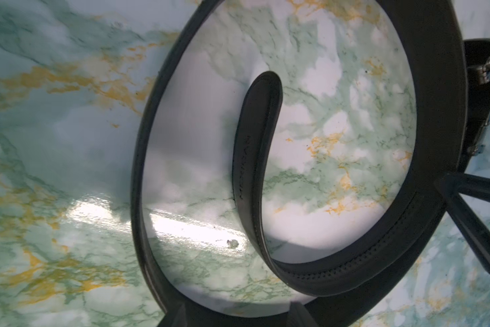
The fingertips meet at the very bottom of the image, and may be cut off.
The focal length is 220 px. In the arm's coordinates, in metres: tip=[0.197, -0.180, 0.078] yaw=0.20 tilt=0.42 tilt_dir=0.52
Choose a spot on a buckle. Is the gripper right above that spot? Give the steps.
Buckle: pixel (484, 89)
Going straight down, the gripper lands at: (192, 236)
Error right in the image ≈ 0.216 m
Error up in the image ≈ 0.088 m
Image right, in the arm's axes = (cos(yaw), sin(yaw)) = (cos(0.20), sin(0.20)) = (0.980, 0.199)
Image up, in the arm's axes = (-sin(yaw), cos(yaw)) = (-0.199, 0.980)
Move = error right × image right + error up × image up = 0.216 × (0.980, 0.199) + 0.088 × (-0.199, 0.980) = (0.194, 0.129) m
Goal = tip + move = (0.197, -0.180) + (0.194, 0.129) = (0.391, -0.051) m
Length of the move = √(0.194² + 0.129²) = 0.233 m
Lined up (within 0.02 m)? 0.233 ≥ 0.02, so no
